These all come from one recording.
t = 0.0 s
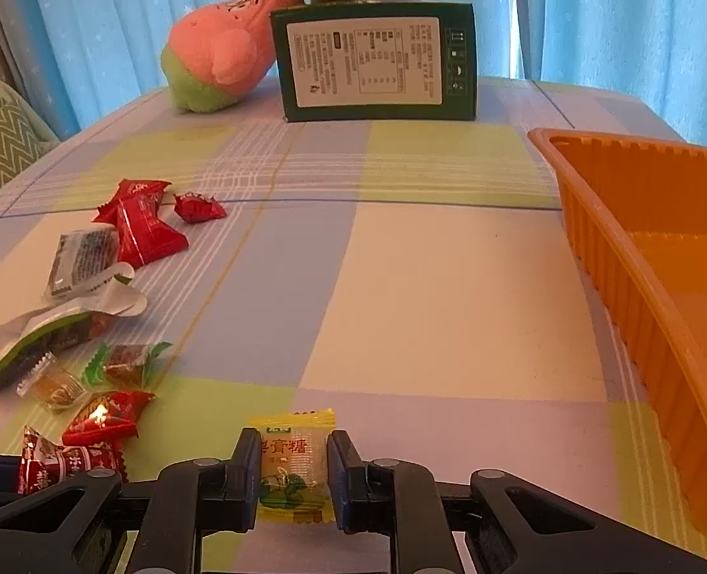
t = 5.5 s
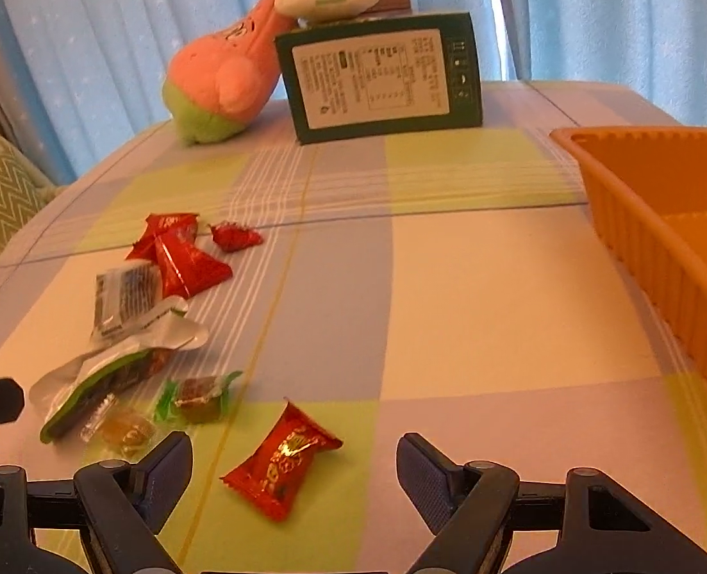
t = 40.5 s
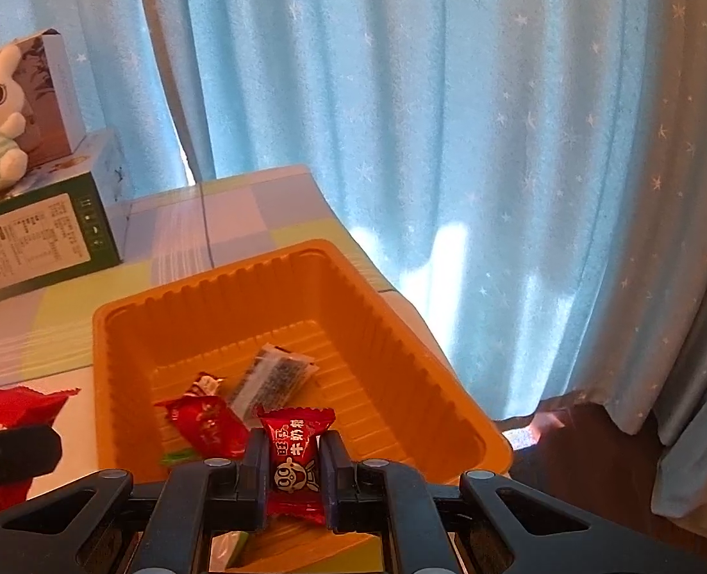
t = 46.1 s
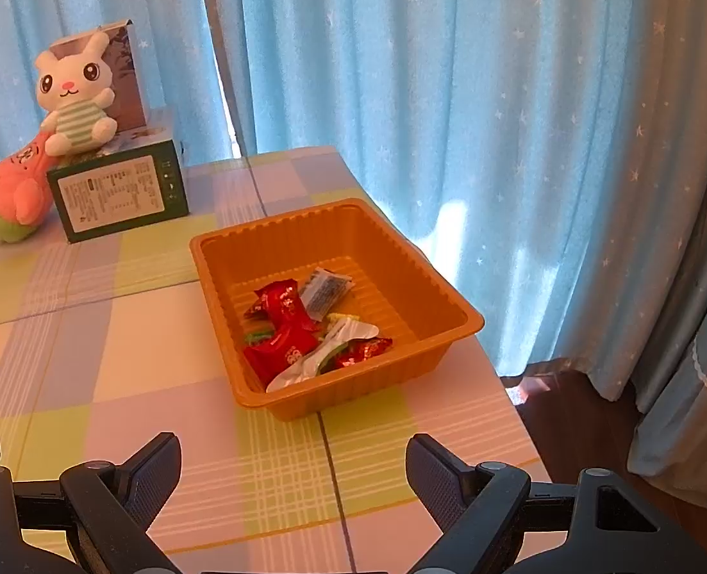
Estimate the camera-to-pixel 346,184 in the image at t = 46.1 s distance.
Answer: approximately 77.4 centimetres
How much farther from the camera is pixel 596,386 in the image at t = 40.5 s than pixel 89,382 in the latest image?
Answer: 76.2 centimetres
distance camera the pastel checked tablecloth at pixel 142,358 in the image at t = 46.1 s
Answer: approximately 46.0 centimetres
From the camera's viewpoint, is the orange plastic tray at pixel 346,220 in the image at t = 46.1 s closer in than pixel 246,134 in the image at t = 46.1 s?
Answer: yes
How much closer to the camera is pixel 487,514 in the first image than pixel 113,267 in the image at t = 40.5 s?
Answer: 45.9 centimetres
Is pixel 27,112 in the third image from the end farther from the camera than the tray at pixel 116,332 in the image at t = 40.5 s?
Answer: yes
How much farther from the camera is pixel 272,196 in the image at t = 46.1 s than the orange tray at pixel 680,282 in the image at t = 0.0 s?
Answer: 48.3 centimetres
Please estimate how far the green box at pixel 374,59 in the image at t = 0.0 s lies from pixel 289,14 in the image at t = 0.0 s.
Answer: approximately 9.6 centimetres
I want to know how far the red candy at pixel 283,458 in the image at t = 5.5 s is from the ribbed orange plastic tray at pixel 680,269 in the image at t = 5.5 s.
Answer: approximately 19.8 centimetres
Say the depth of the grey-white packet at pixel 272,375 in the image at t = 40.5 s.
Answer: approximately 34.8 centimetres
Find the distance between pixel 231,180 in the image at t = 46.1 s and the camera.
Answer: approximately 80.5 centimetres
